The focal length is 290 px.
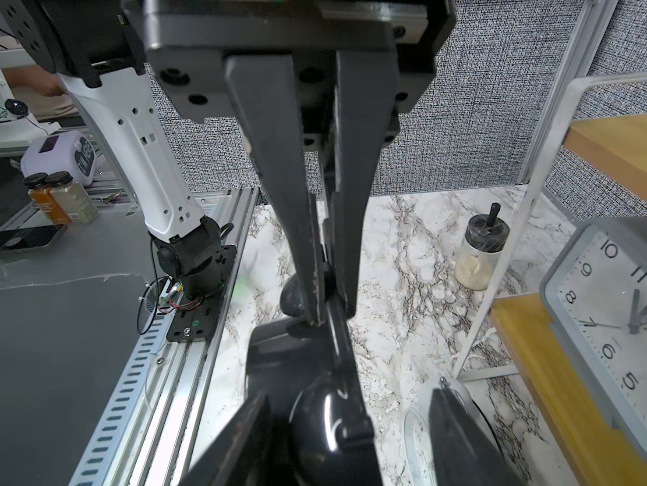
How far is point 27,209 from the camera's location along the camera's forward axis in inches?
32.12

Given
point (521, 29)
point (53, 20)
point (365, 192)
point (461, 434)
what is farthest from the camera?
point (521, 29)

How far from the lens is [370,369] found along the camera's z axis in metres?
0.426

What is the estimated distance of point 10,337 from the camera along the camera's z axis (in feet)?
1.759

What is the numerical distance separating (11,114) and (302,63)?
1.542 m

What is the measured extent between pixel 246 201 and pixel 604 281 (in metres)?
0.708

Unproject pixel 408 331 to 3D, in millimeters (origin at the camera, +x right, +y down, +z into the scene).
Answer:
(138, 133, 461)

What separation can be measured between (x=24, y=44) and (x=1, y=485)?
0.453 meters

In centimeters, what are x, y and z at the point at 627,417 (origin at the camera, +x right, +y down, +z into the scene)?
(22.0, 11.8, 19.4)

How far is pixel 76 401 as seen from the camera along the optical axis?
0.444 m

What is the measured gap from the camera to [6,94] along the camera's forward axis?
113.5cm

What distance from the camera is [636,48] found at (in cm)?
48.9

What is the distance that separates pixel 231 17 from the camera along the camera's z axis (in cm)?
8.4

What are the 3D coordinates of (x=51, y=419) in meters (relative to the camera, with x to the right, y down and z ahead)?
(-0.363, 0.221, 0.431)

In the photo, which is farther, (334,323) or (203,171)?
(203,171)

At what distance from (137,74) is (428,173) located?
66.2cm

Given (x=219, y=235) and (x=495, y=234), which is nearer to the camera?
(x=495, y=234)

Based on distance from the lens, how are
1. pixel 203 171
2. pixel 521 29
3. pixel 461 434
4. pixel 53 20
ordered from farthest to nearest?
1. pixel 203 171
2. pixel 521 29
3. pixel 53 20
4. pixel 461 434

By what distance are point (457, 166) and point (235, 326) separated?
65.7cm

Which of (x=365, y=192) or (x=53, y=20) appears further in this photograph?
(x=53, y=20)

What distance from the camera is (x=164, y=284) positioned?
586mm

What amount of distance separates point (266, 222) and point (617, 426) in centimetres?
64.2

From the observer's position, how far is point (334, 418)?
82 mm
